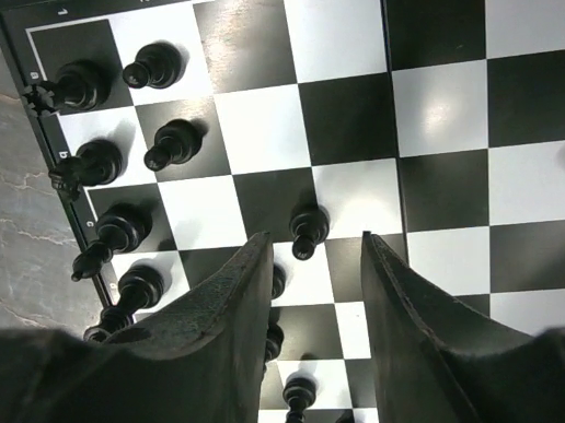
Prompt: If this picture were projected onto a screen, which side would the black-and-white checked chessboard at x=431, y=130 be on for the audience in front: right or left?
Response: right

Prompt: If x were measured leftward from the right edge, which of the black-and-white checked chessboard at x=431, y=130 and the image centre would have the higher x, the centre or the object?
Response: the centre

